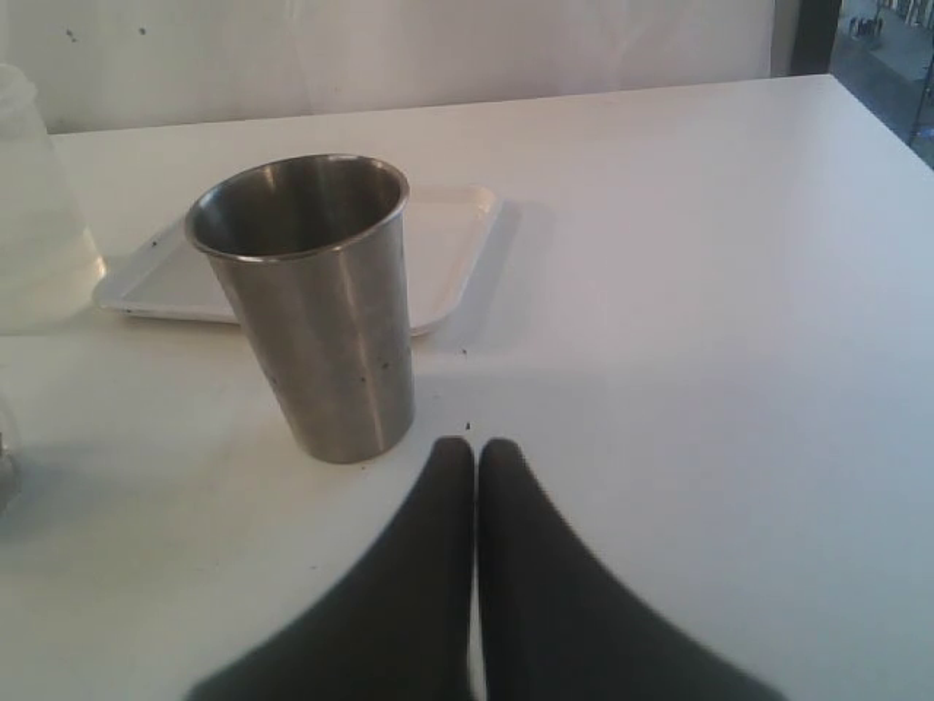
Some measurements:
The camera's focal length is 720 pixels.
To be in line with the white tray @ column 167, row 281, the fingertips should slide 20.4 cm to the left.
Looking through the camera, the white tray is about 50.2 cm away.
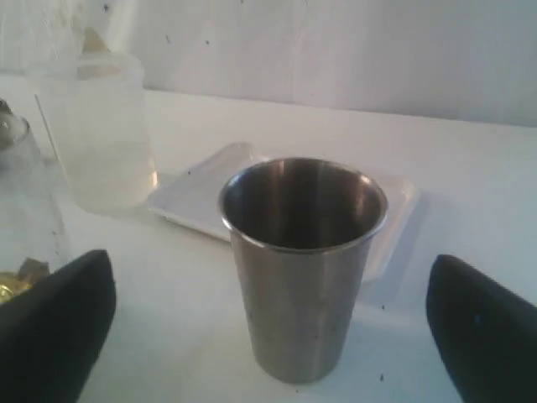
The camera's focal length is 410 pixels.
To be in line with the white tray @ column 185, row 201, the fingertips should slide 8.6 cm to the left.
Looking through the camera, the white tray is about 44.7 cm away.
